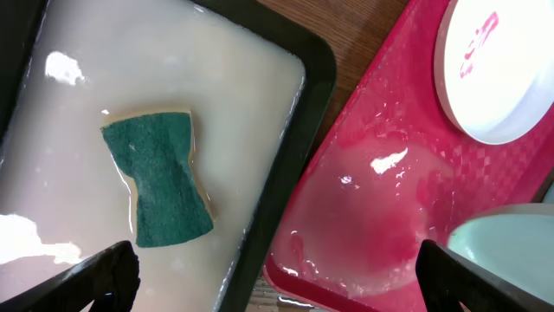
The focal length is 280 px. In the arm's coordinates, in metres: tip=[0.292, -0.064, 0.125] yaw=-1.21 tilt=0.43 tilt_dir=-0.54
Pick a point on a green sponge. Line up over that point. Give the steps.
Green sponge: at (149, 139)
Going straight down, the gripper lands at: (221, 168)
Error right in the image ≈ -0.047 m
Error up in the image ≈ 0.027 m
Image right, in the arm's axes = (cos(yaw), sin(yaw)) = (cos(-1.21), sin(-1.21)) = (0.353, -0.936)
Image up, in the arm's axes = (-sin(yaw), cos(yaw)) = (0.936, 0.353)
Move = error right × image right + error up × image up = -0.047 × (0.353, -0.936) + 0.027 × (0.936, 0.353) = (0.009, 0.054) m
Goal = tip + move = (0.292, -0.064) + (0.009, 0.054) = (0.301, -0.010) m
Distance to move = √(0.009² + 0.054²) = 0.055 m
Lined up before moving (within 0.02 m)? 0.055 ≥ 0.02, so no
